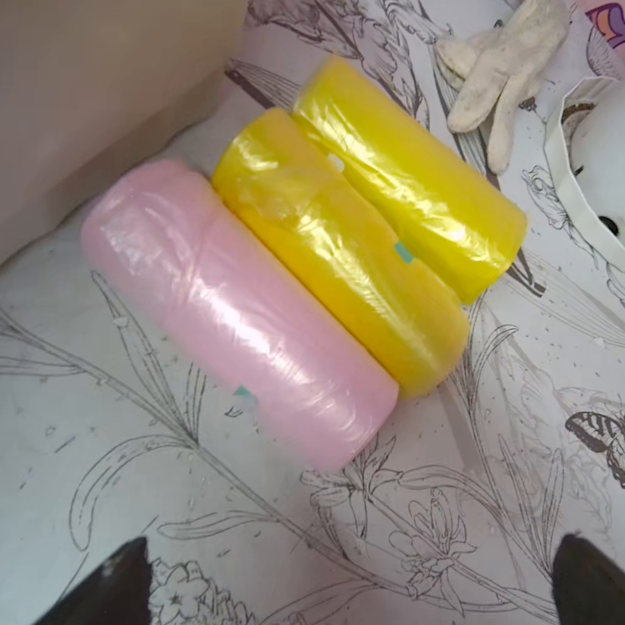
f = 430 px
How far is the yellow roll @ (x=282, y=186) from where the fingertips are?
0.137 metres
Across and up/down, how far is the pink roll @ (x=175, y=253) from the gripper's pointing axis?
left: 0.067 metres, up: 0.039 metres
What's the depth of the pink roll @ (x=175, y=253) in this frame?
0.158 metres
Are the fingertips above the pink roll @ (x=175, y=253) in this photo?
no
